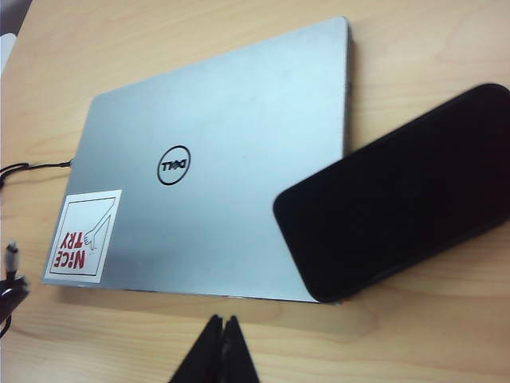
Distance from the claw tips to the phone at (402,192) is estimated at 16.3 cm.
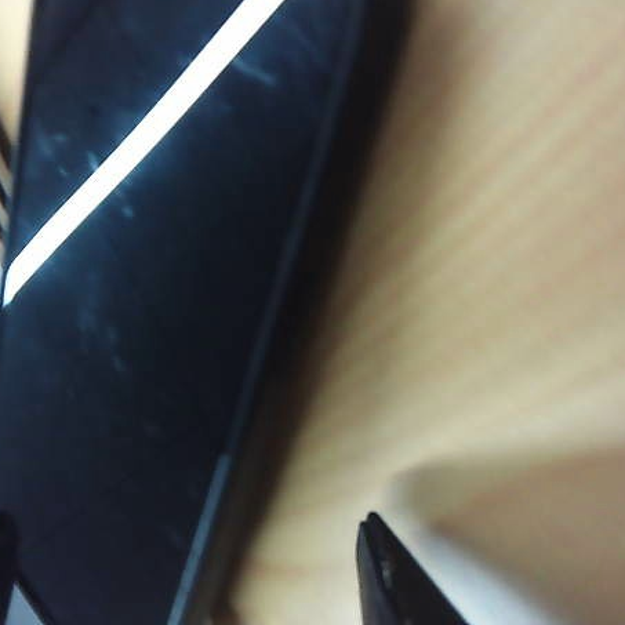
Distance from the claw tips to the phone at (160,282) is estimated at 4.4 cm.
